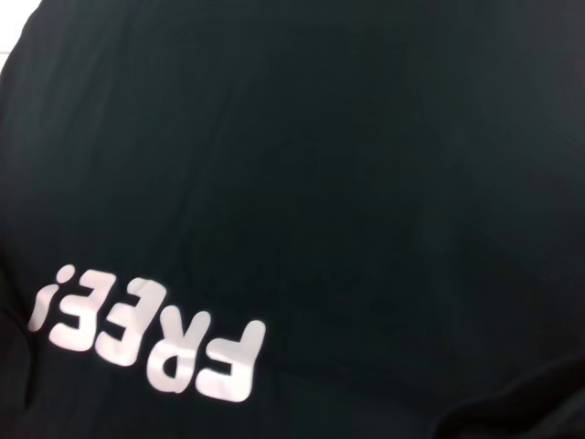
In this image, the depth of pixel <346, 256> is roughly 12.4 inches.
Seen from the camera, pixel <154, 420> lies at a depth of 12.3 inches.
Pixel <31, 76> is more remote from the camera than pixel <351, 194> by 6.4 inches.
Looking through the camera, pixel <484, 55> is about 13.5 inches away.
